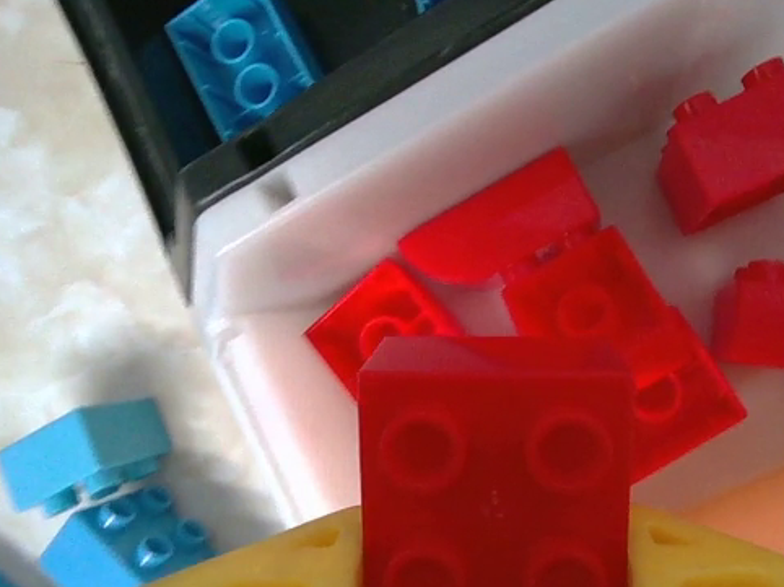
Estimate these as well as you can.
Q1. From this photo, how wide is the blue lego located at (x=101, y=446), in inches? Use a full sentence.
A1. Width-wise, the blue lego located at (x=101, y=446) comes in at 1.0 inches.

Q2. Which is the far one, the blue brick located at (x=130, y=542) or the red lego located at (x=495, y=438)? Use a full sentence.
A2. Comparing how far the blue brick located at (x=130, y=542) and the red lego located at (x=495, y=438) are from the camera, the farther is the blue brick.

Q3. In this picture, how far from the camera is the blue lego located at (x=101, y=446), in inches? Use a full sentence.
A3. The blue lego located at (x=101, y=446) lies at roughly 7.1 inches from the camera.

